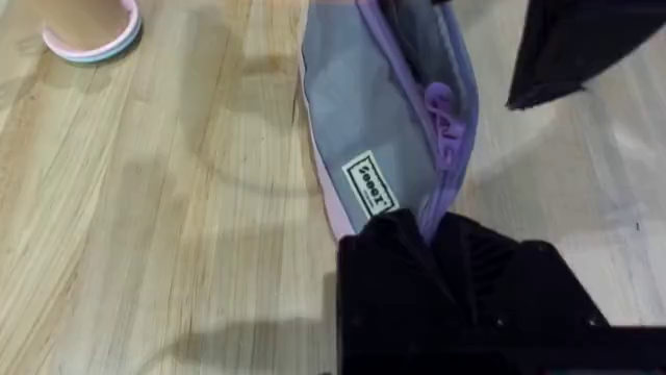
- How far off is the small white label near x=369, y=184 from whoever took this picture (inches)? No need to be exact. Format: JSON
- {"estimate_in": 8}
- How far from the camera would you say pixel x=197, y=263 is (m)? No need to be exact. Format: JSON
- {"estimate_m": 0.25}
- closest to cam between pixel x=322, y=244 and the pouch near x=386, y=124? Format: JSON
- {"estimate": "pouch near x=386, y=124"}
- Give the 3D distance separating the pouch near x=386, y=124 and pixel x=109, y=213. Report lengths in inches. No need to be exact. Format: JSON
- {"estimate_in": 8}
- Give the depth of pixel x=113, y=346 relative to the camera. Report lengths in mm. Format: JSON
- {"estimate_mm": 234}
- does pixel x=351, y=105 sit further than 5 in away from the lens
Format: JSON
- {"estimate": true}
